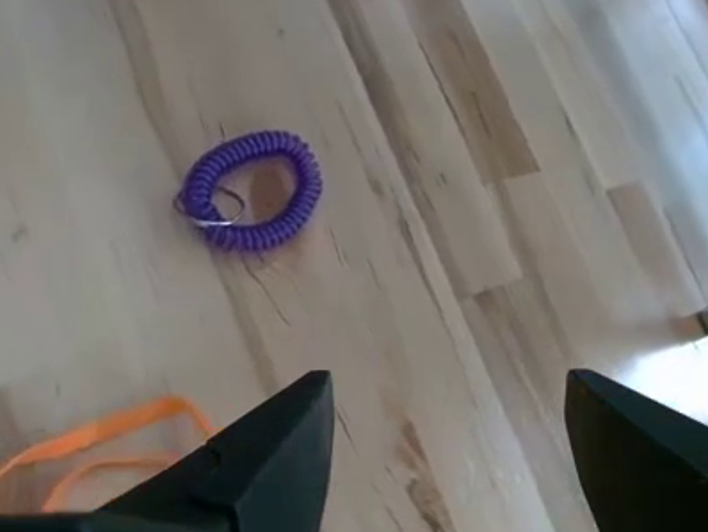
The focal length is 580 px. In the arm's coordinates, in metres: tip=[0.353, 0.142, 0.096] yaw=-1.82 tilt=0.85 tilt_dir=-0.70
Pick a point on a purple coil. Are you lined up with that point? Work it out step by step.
Purple coil: pixel (262, 146)
Spot straight below the gripper: (302, 446)
Offset right in the image ~ -0.027 m
Offset up in the image ~ 0.108 m
Image right, in the arm's axes = (cos(yaw), sin(yaw)) = (cos(-1.82), sin(-1.82)) = (-0.247, -0.969)
Image up, in the arm's axes = (-sin(yaw), cos(yaw)) = (0.969, -0.247)
Move = offset right * image right + offset up * image up = -0.027 * (-0.247, -0.969) + 0.108 * (0.969, -0.247) = (0.111, -0.001) m
Target = tip + move = (0.353, 0.142) + (0.111, -0.001) = (0.464, 0.141) m
Distance to move = sqrt(0.111**2 + (-0.001)**2) = 0.111 m
Lined up (within 0.02 m)? 0.111 >= 0.02, so no
